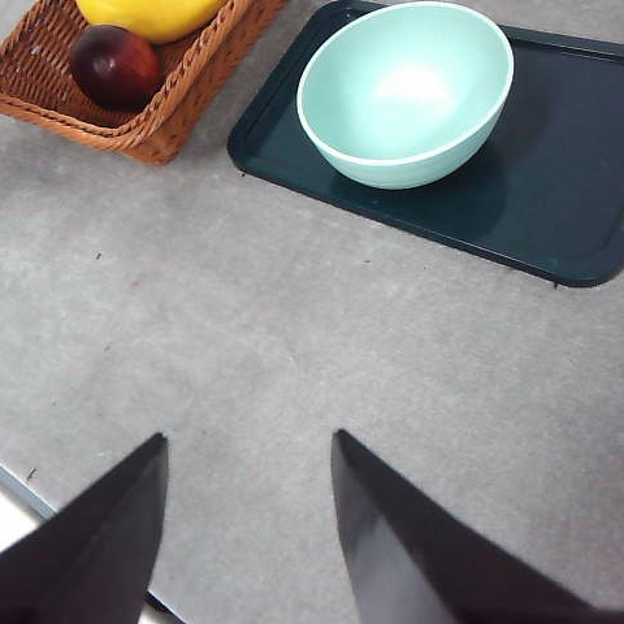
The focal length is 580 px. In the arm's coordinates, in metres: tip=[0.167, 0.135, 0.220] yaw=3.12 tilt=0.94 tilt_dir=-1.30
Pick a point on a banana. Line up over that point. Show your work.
Banana: pixel (160, 20)
Spot straight below the gripper: (393, 563)
Error right in the image ≈ -0.127 m
Error up in the image ≈ 0.389 m
Image right, in the arm's axes = (cos(yaw), sin(yaw)) = (cos(3.12), sin(3.12)) = (-1.000, 0.022)
Image up, in the arm's axes = (-sin(yaw), cos(yaw)) = (-0.022, -1.000)
Move = error right * image right + error up * image up = -0.127 * (-1.000, 0.022) + 0.389 * (-0.022, -1.000) = (0.118, -0.392) m
Goal = tip + move = (0.167, 0.135) + (0.118, -0.392) = (0.285, -0.257) m
Length of the move = sqrt(0.118^2 + (-0.392)^2) = 0.409 m
Lined up to begin with (within 0.02 m)? 0.409 >= 0.02, so no
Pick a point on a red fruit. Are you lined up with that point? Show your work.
Red fruit: pixel (113, 64)
Spot straight below the gripper: (393, 563)
Error right in the image ≈ -0.152 m
Error up in the image ≈ 0.331 m
Image right, in the arm's axes = (cos(yaw), sin(yaw)) = (cos(3.12), sin(3.12)) = (-1.000, 0.022)
Image up, in the arm's axes = (-sin(yaw), cos(yaw)) = (-0.022, -1.000)
Move = error right * image right + error up * image up = -0.152 * (-1.000, 0.022) + 0.331 * (-0.022, -1.000) = (0.145, -0.334) m
Goal = tip + move = (0.167, 0.135) + (0.145, -0.334) = (0.312, -0.199) m
Length of the move = sqrt(0.145^2 + (-0.334)^2) = 0.364 m
Lined up (within 0.02 m)? 0.364 >= 0.02, so no
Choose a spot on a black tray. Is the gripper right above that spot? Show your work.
Black tray: pixel (553, 200)
Spot straight below the gripper: (393, 563)
Error right in the image ≈ 0.112 m
Error up in the image ≈ 0.186 m
Image right, in the arm's axes = (cos(yaw), sin(yaw)) = (cos(3.12), sin(3.12)) = (-1.000, 0.022)
Image up, in the arm's axes = (-sin(yaw), cos(yaw)) = (-0.022, -1.000)
Move = error right * image right + error up * image up = 0.112 * (-1.000, 0.022) + 0.186 * (-0.022, -1.000) = (-0.116, -0.184) m
Goal = tip + move = (0.167, 0.135) + (-0.116, -0.184) = (0.051, -0.049) m
Length of the move = sqrt((-0.116)^2 + (-0.184)^2) = 0.218 m
Lined up (within 0.02 m)? 0.218 >= 0.02, so no
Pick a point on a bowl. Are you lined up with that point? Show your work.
Bowl: pixel (402, 94)
Spot straight below the gripper: (393, 563)
Error right in the image ≈ 0.041 m
Error up in the image ≈ 0.283 m
Image right, in the arm's axes = (cos(yaw), sin(yaw)) = (cos(3.12), sin(3.12)) = (-1.000, 0.022)
Image up, in the arm's axes = (-sin(yaw), cos(yaw)) = (-0.022, -1.000)
Move = error right * image right + error up * image up = 0.041 * (-1.000, 0.022) + 0.283 * (-0.022, -1.000) = (-0.047, -0.282) m
Goal = tip + move = (0.167, 0.135) + (-0.047, -0.282) = (0.120, -0.147) m
Length of the move = sqrt((-0.047)^2 + (-0.282)^2) = 0.286 m
Lined up (within 0.02 m)? 0.286 >= 0.02, so no
